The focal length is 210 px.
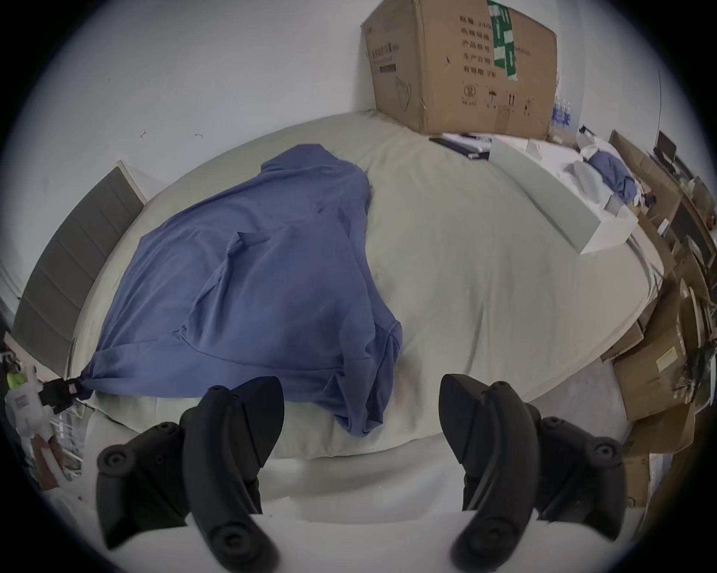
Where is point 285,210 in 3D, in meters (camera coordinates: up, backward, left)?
(0.116, -0.295, 0.110)

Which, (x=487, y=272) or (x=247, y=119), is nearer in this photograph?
(x=487, y=272)

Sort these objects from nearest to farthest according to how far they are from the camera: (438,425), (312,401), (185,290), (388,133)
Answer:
(438,425) → (312,401) → (185,290) → (388,133)

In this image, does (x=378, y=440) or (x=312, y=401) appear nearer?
(x=378, y=440)

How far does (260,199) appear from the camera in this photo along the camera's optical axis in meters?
0.326

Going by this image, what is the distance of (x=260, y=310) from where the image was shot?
0.188m

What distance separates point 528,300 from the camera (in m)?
0.169

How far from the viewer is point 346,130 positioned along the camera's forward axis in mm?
562

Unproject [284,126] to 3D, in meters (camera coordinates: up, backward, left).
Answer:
(0.803, -0.823, 0.367)

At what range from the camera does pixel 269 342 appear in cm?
17.3

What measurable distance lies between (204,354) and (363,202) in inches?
10.37

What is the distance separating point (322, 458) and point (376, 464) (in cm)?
4.1

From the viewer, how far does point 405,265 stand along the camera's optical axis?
0.215m

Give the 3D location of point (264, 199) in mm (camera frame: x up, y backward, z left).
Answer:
(151, -323, 160)

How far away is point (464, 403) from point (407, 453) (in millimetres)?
77

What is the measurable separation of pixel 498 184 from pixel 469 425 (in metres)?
0.376

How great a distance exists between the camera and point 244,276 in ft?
0.705

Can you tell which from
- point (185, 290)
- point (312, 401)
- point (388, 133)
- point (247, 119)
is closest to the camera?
point (312, 401)

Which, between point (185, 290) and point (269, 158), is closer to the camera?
point (185, 290)

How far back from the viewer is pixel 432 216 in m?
0.253

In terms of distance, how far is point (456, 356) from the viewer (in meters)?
0.155

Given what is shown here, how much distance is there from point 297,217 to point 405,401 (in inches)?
10.15

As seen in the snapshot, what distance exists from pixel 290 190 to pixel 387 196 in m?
0.164
